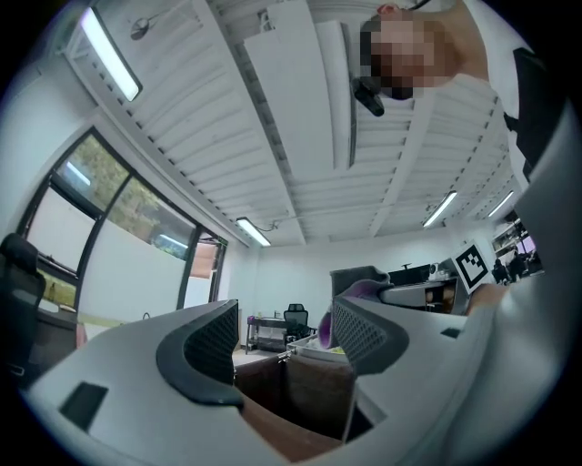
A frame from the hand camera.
1. What's the range from the camera to the cloth located at (350, 290)?
0.17 metres
2. What's the range from the camera to the spot at pixel (370, 284)?
0.18 metres
3. What's the range from the camera to the spot at pixel (240, 350)?
2.70 metres
4. What's the range from the camera to the spot at pixel (204, 240)?
2.99 metres
5. What's the range from the camera to the spot at pixel (208, 124)?
1.22 metres
